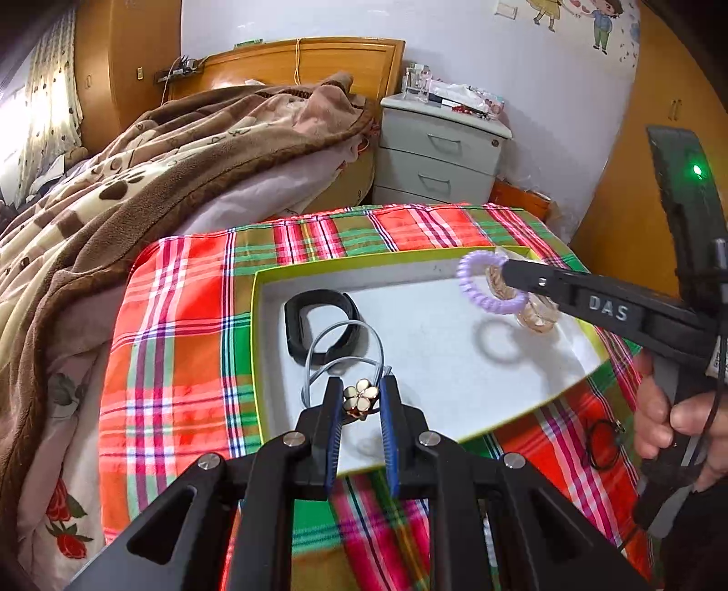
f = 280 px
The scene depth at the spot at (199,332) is 19.5 cm.
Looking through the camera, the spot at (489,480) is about 6.2 cm away.
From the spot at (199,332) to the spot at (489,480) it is 21.2 cm.
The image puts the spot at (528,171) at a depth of 97.7 cm.
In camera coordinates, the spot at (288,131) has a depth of 50.9 cm.
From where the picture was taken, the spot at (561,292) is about 9.3 cm away.
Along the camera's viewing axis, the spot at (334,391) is 10.5 cm out.
